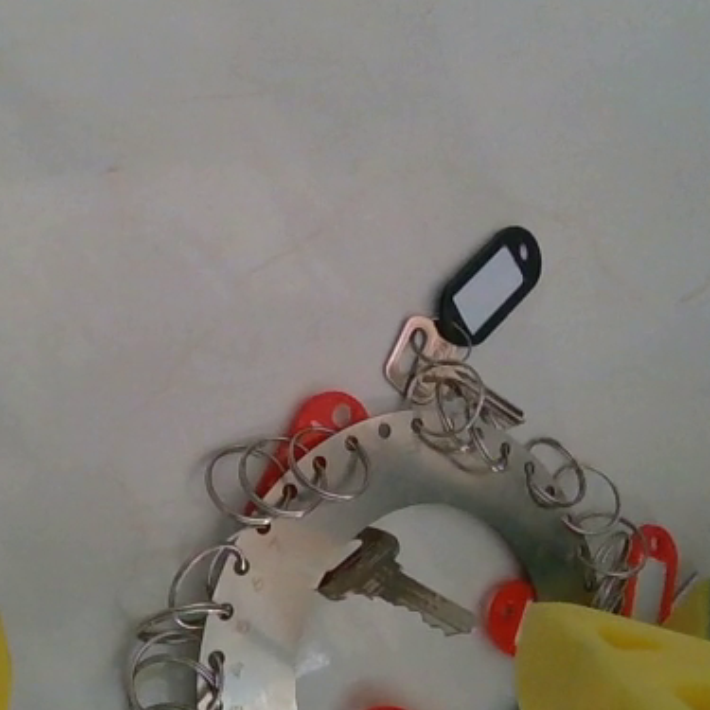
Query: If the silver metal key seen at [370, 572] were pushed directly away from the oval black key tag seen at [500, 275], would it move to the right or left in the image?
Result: left
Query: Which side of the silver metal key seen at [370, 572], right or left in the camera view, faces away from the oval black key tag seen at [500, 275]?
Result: left
